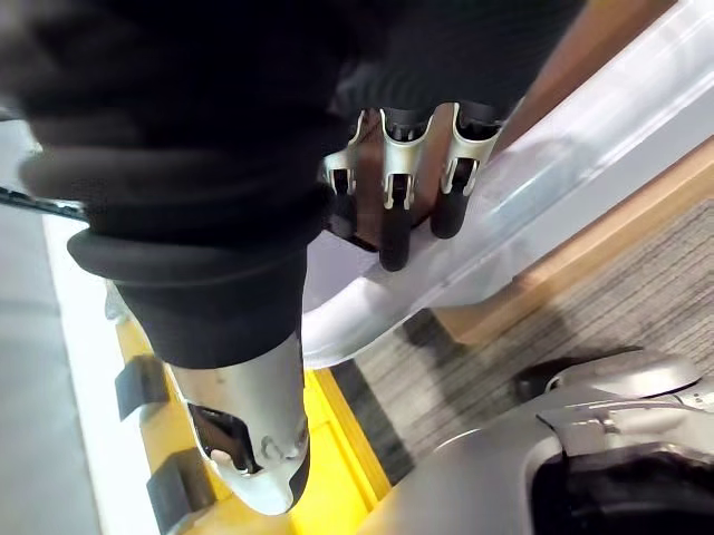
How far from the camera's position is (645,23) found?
0.497 feet

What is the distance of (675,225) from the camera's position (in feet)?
1.610

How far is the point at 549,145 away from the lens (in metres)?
0.130

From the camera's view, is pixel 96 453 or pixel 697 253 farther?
pixel 96 453

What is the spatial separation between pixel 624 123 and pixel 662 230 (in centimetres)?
52.0

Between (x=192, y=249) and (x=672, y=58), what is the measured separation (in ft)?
0.560

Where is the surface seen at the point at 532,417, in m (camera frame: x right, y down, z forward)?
(0.102, 0.076, 0.188)

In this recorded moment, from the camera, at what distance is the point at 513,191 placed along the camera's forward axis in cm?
13.5

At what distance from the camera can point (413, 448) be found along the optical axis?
2.072ft

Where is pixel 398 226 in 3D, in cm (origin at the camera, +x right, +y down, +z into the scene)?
(2.1, -2.2, 13.8)

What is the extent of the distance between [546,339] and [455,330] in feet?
0.668

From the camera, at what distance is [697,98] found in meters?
0.128

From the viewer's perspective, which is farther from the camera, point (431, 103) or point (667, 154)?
point (667, 154)

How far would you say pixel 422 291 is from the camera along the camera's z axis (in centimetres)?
15.1

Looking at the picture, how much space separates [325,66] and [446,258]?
0.109 m

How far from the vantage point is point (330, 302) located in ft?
0.543

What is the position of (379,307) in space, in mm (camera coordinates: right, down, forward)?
(14, 13, 155)

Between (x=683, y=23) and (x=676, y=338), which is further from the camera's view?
(x=676, y=338)

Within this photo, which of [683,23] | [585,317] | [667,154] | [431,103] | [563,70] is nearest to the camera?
[431,103]

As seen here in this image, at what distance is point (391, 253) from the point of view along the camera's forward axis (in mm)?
143

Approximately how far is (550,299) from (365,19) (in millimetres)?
596

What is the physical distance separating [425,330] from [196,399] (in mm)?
619

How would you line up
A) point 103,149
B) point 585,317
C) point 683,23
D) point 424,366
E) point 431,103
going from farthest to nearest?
point 424,366 → point 585,317 → point 683,23 → point 431,103 → point 103,149
